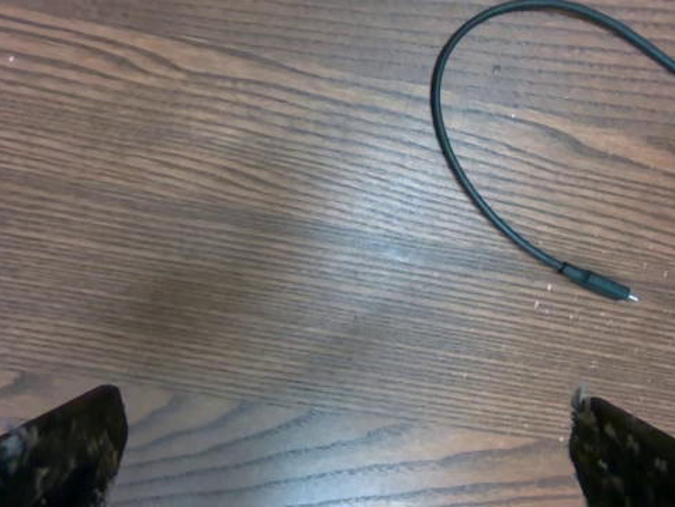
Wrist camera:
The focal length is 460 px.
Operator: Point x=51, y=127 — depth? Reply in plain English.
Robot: I'd say 8.3 inches.
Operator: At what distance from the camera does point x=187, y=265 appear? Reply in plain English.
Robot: Estimated at 8.5 inches.
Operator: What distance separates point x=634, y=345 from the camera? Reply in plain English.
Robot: Its depth is about 9.1 inches.
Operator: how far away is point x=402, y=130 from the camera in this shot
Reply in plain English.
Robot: 8.6 inches.
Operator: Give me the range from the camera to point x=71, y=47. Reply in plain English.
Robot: Point x=71, y=47 sits about 8.2 inches away.
